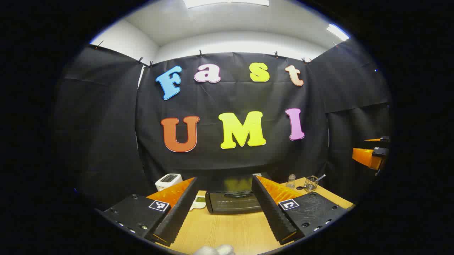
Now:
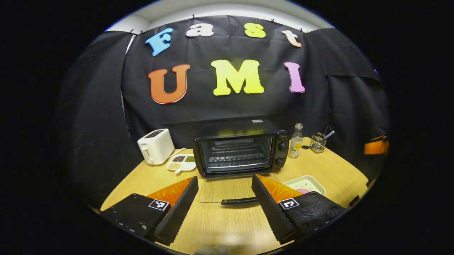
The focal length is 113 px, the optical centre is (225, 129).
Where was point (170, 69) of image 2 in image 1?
[181, 119]
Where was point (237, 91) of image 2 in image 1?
[242, 145]
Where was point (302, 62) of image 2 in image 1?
[303, 104]
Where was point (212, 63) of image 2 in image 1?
[219, 117]
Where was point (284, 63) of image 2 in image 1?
[286, 111]
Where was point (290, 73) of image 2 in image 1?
[291, 120]
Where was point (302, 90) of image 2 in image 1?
[301, 136]
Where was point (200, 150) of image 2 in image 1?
[210, 198]
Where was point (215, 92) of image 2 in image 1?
[222, 146]
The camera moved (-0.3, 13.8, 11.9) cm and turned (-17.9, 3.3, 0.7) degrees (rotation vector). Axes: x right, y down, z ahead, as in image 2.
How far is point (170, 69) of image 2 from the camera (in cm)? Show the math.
Match in image 1: (181, 119)
Lens distortion: too large to triangulate
Depth by eye: about 59.0 cm
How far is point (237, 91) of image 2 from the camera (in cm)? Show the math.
Match in image 1: (242, 145)
Lens distortion: too large to triangulate
Depth by eye: about 67.7 cm
